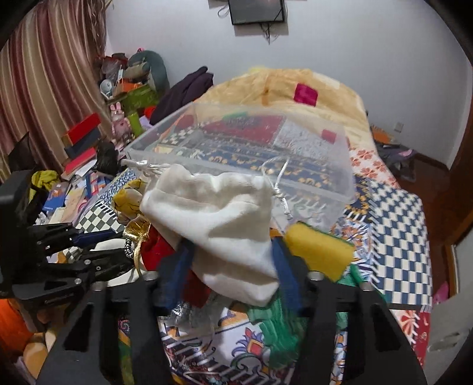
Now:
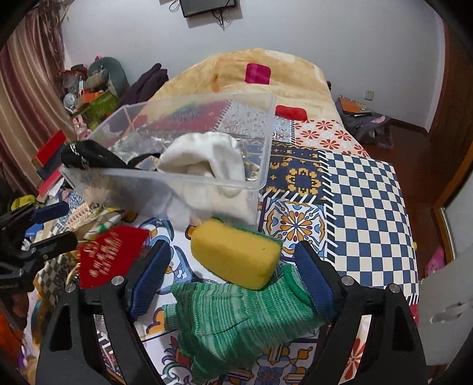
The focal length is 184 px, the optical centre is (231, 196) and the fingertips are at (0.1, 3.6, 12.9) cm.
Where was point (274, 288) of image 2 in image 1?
[344, 282]
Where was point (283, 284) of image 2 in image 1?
[350, 279]
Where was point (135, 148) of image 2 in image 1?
[197, 145]
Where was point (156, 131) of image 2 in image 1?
[216, 133]
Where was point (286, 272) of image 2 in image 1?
[353, 270]
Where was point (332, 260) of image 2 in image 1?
[376, 267]
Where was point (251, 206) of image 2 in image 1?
[331, 216]
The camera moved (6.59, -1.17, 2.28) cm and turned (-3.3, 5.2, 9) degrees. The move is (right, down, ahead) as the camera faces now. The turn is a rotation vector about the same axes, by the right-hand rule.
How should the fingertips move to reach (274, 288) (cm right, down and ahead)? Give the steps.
Same point in image 1: (344, 282)
Lens distortion: too large to triangulate
Estimated depth ≈ 11.2 cm
Right of the camera ≈ 3.0 cm
Down from the camera ≈ 6.3 cm
From the fingertips = (right, down, depth) - fingertips = (3.0, 6.3, 11.2) - (0.1, 3.6, 12.9) = (2.9, 2.7, -1.7) cm
Between the fingers? no
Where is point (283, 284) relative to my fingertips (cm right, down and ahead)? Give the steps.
Same point in image 1: (350, 279)
Lens distortion: too large to triangulate
Estimated depth ≈ 11.2 cm
Right of the camera ≈ 3.6 cm
Down from the camera ≈ 6.1 cm
From the fingertips = (right, down, depth) - fingertips = (3.6, 6.1, 11.2) - (0.1, 3.6, 12.9) = (3.5, 2.5, -1.7) cm
Between the fingers? no
